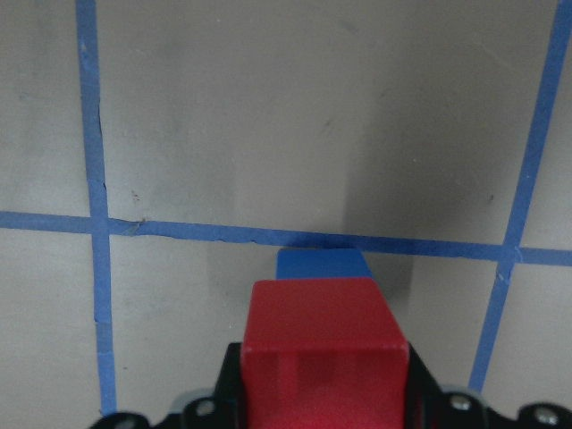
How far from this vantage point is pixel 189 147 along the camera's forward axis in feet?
0.734

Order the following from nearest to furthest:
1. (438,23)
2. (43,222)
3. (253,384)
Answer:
(253,384) → (438,23) → (43,222)

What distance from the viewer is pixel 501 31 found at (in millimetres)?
208

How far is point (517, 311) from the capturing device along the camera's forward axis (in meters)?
0.255

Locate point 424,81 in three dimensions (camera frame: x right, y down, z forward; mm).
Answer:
(70, -69, 215)

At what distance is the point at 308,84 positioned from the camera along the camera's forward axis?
215 millimetres

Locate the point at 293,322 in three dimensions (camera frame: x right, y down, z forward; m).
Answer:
(0.002, 0.035, 0.134)

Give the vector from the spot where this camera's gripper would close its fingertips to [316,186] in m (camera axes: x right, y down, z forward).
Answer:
(0.004, -0.073, 0.070)

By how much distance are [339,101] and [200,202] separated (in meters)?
0.093

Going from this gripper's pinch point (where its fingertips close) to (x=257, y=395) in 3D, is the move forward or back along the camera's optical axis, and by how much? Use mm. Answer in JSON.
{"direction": "back", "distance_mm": 36}

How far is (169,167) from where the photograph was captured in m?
0.227

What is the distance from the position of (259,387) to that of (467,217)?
0.545ft

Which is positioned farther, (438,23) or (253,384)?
(438,23)

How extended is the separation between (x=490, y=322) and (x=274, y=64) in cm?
20.0

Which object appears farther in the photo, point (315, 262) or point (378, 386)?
point (315, 262)

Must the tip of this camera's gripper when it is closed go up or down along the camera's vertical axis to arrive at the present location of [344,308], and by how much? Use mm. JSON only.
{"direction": "up", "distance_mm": 26}

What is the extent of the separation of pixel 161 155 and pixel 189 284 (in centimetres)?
7.7

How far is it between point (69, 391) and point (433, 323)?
237 millimetres

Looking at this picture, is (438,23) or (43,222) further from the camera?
(43,222)

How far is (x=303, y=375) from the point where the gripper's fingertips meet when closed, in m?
0.040

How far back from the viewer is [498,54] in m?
0.211

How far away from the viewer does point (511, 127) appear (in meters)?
0.222

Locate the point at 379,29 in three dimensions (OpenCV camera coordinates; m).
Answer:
(0.046, -0.093, 0.207)

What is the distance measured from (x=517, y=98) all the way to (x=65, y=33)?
234 millimetres

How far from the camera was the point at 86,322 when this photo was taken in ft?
0.833

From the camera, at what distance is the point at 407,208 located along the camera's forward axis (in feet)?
0.770

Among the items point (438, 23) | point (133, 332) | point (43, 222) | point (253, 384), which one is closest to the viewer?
point (253, 384)
